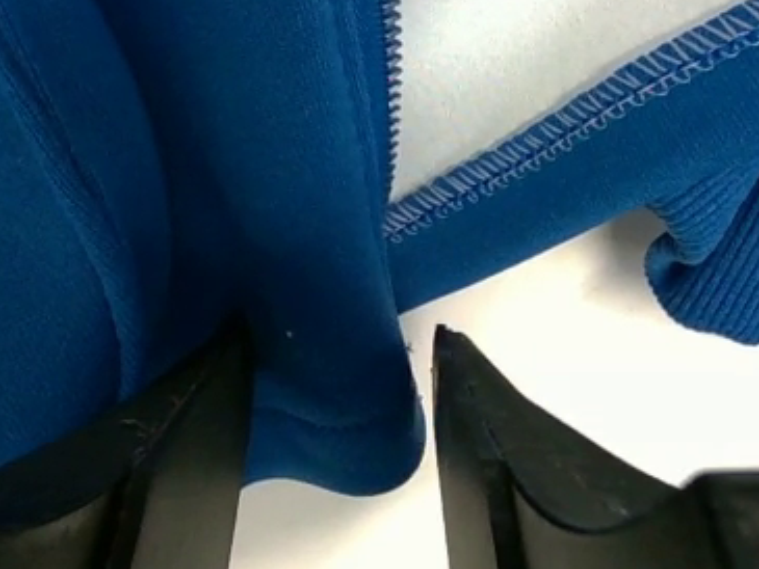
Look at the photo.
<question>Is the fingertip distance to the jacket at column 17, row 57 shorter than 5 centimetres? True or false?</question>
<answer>false</answer>
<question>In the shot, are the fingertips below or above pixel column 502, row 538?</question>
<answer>above</answer>
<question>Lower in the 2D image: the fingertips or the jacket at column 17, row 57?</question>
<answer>the fingertips</answer>
